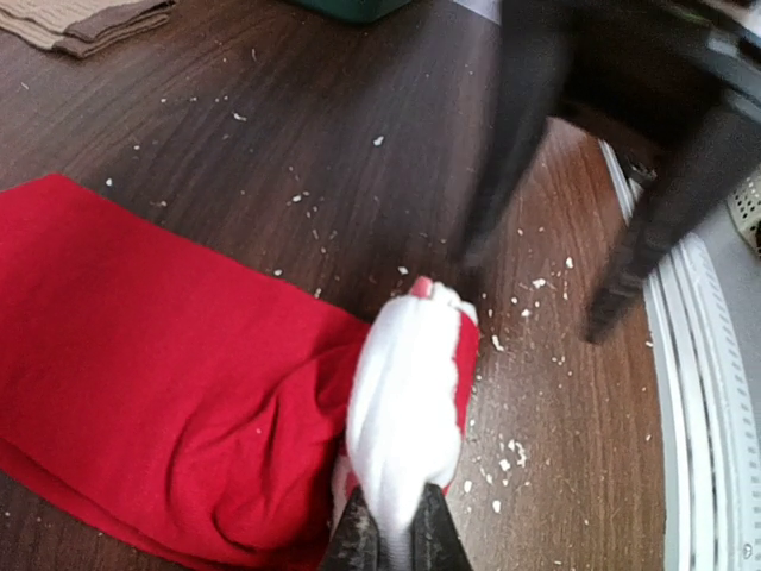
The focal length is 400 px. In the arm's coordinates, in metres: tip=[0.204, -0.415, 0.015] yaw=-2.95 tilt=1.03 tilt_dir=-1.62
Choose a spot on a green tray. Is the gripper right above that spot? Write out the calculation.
Green tray: pixel (369, 14)
Spot straight below the gripper: (376, 503)
Gap right in the picture ≈ -0.020 m
Gap up in the picture ≈ 0.300 m
Picture right, in the arm's axes = (cos(yaw), sin(yaw)) = (cos(-2.95), sin(-2.95)) = (-0.982, -0.190)
Picture up, in the arm's axes = (-sin(yaw), cos(yaw)) = (0.190, -0.982)
Move = gap right × picture right + gap up × picture up = -0.020 × (-0.982, -0.190) + 0.300 × (0.190, -0.982) = (0.077, -0.291) m
New position = tip + move = (0.204, -0.415) + (0.077, -0.291) = (0.281, -0.706) m
Distance to move = √(0.077² + (-0.291)²) = 0.301 m
Lined up (within 0.02 m)? 0.301 ≥ 0.02, so no
